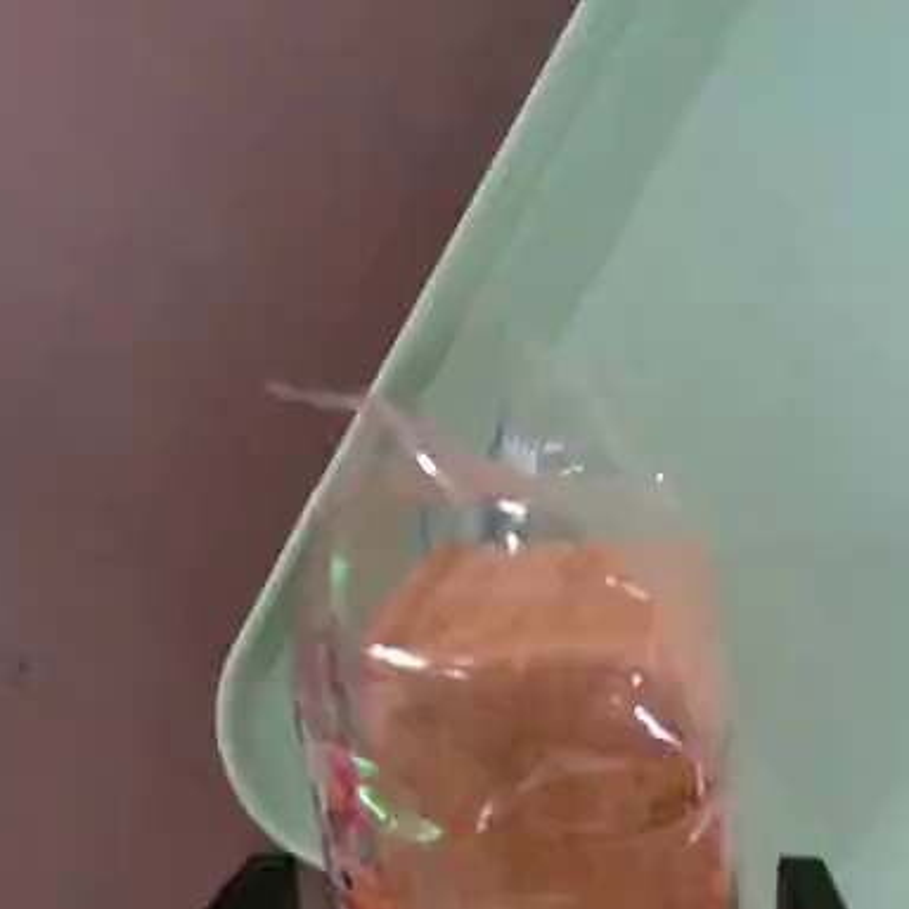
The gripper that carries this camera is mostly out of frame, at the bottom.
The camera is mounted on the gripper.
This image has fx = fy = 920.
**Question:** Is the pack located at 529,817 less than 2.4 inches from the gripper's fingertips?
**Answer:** yes

